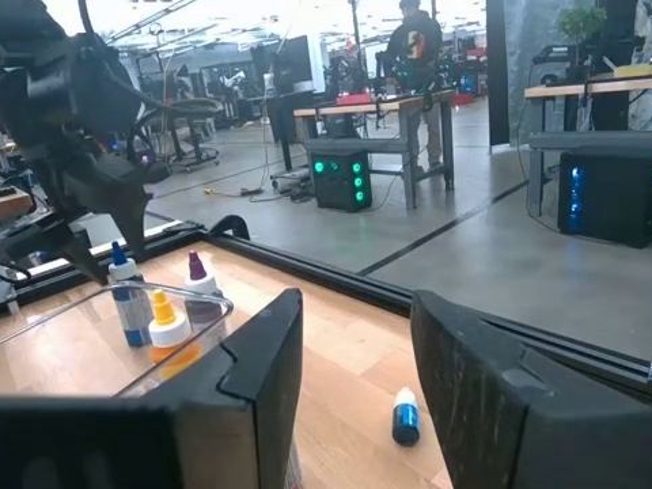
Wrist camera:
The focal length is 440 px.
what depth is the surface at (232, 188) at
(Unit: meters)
About 4.9 m.

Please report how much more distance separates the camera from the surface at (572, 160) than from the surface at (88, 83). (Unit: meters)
About 2.1 m.

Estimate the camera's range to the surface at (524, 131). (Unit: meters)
About 4.5 m.

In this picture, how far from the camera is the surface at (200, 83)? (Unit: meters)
About 4.9 m.

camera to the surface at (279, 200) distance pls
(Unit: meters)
About 4.4 m.

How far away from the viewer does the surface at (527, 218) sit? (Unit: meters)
About 2.9 m.

